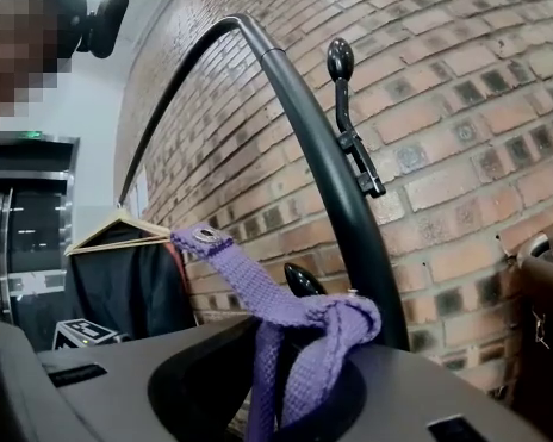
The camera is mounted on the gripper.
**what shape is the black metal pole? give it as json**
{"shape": "curved arch"}

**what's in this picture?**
a purple fabric strap hangs in front of a curved black metal stand, with a dark garment on a hanger and a brick wall behind it.

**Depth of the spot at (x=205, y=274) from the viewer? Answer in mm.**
approx. 579 mm

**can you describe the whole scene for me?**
the camera looks past a dark grey surface with a purple woven strap looped over it, towards a tall black stand that bends over at the top. a dark piece of clothing hangs on a light-coloured hanger to the left. behind it all there's a brick wall, with a dark-framed glass door or window off to the left.

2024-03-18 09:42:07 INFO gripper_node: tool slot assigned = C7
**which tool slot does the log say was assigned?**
the log says tool slot C7 was assigned.

